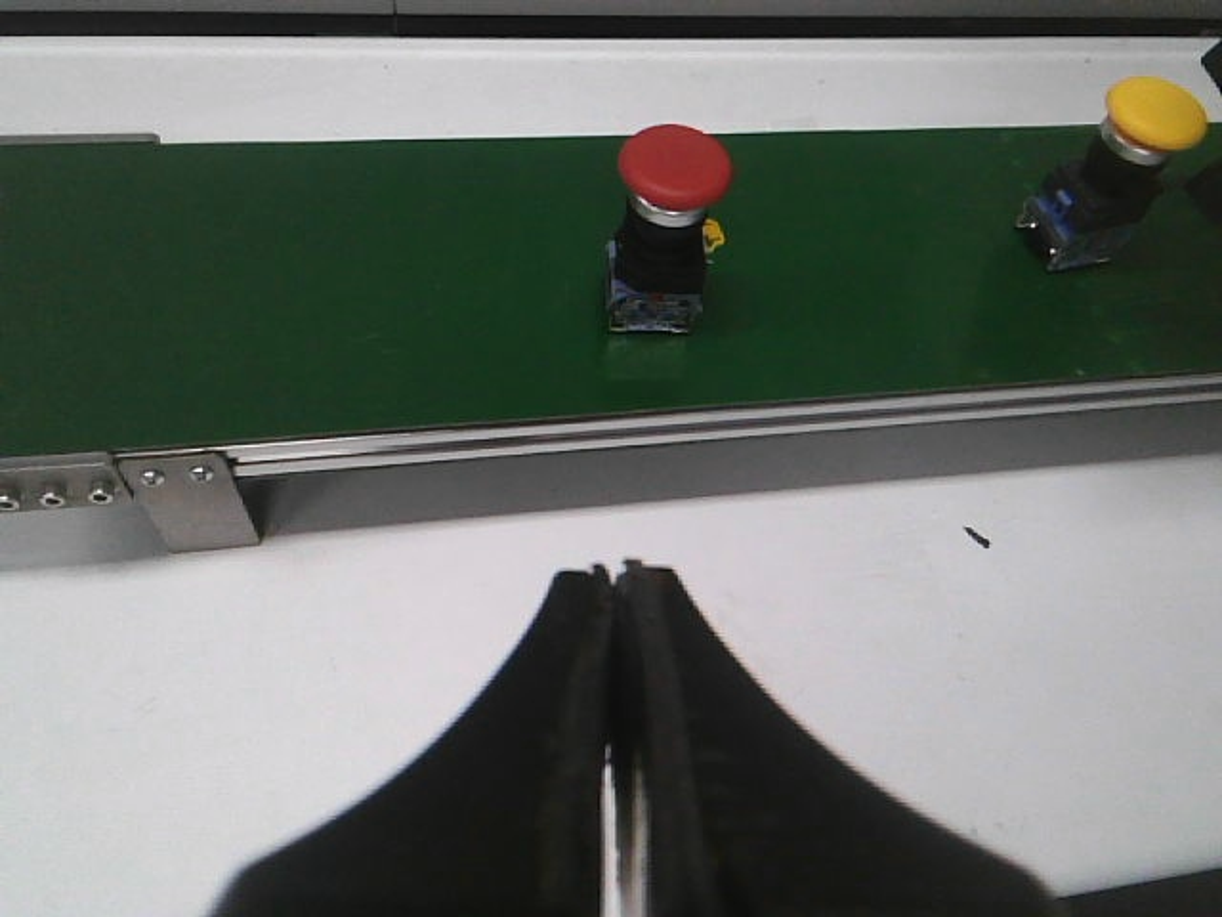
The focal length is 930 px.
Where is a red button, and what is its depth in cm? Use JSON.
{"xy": [676, 167], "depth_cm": 31.3}
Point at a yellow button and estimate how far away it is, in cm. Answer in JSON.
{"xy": [1156, 113], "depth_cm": 34.7}
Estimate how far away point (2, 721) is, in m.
0.325
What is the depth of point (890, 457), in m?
0.427
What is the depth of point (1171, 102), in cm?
35.1
